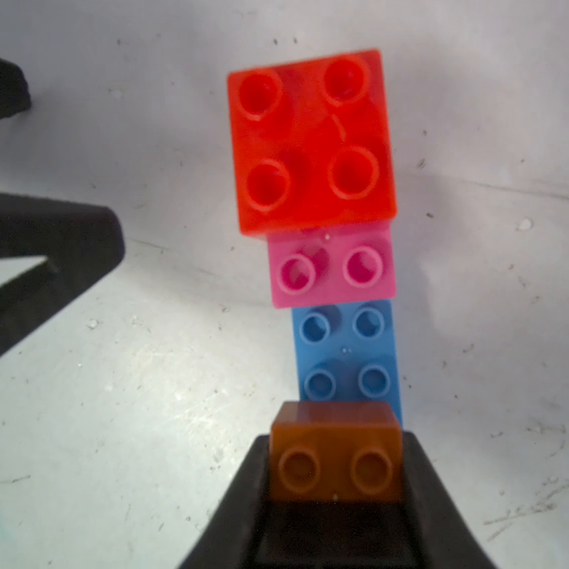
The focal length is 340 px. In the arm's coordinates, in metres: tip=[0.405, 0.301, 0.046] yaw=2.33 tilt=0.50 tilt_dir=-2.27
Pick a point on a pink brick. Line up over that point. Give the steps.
Pink brick: at (332, 264)
Where the gripper would land: (333, 454)
Gap right in the image ≈ 0.000 m
Gap up in the image ≈ 0.050 m
Image right, in the arm's axes = (cos(yaw), sin(yaw)) = (cos(2.33), sin(2.33)) = (-0.688, 0.725)
Image up, in the arm's axes = (-sin(yaw), cos(yaw)) = (-0.725, -0.688)
Move = gap right * image right + gap up * image up = 0.000 * (-0.688, 0.725) + 0.050 * (-0.725, -0.688) = (-0.036, -0.034) m
New position = tip + move = (0.405, 0.301) + (-0.036, -0.034) = (0.369, 0.267) m
Length of the move = sqrt((-0.036)^2 + (-0.034)^2) = 0.050 m
Already lined up (within 0.02 m)? 0.050 >= 0.02, so no
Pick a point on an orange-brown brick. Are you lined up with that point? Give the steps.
Orange-brown brick: at (335, 442)
Where the gripper would land: (333, 454)
Gap right in the image ≈ 0.002 m
Gap up in the image ≈ 0.012 m
Image right, in the arm's axes = (cos(yaw), sin(yaw)) = (cos(2.33), sin(2.33)) = (-0.688, 0.725)
Image up, in the arm's axes = (-sin(yaw), cos(yaw)) = (-0.725, -0.688)
Move = gap right * image right + gap up * image up = 0.002 * (-0.688, 0.725) + 0.012 * (-0.725, -0.688) = (-0.010, -0.007) m
New position = tip + move = (0.405, 0.301) + (-0.010, -0.007) = (0.395, 0.294) m
Length of the move = sqrt((-0.010)^2 + (-0.007)^2) = 0.012 m
Lined up (within 0.02 m)? 0.012 < 0.02, so yes
